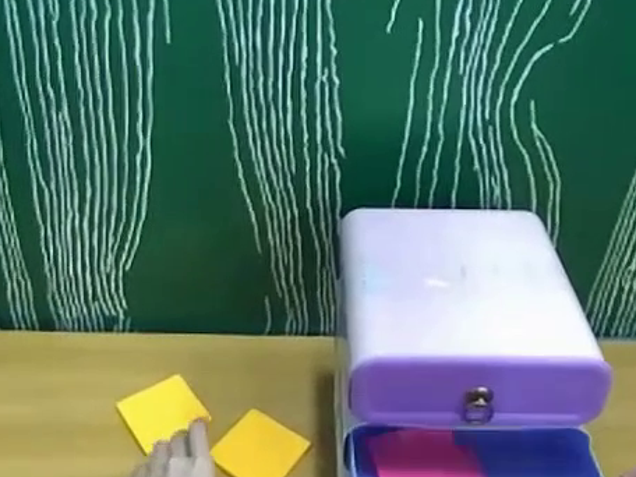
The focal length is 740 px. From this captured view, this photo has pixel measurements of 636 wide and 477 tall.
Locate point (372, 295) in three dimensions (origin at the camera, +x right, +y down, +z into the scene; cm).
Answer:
(4.4, 4.6, 61.8)

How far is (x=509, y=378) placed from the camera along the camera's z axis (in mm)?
580

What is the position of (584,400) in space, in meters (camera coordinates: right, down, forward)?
(0.203, 0.122, 0.592)

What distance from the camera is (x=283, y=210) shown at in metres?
0.81

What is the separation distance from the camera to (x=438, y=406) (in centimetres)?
58.6

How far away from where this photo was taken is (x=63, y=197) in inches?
31.17

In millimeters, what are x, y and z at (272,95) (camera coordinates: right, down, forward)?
(-45, -143, 722)

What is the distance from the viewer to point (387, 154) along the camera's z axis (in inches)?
30.54

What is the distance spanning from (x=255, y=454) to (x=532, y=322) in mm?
312

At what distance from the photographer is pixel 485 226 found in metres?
0.69

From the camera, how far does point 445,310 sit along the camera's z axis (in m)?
0.60

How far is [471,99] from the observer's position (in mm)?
736

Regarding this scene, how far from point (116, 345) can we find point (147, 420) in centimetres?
13.0

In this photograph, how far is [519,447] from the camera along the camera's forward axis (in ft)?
2.15
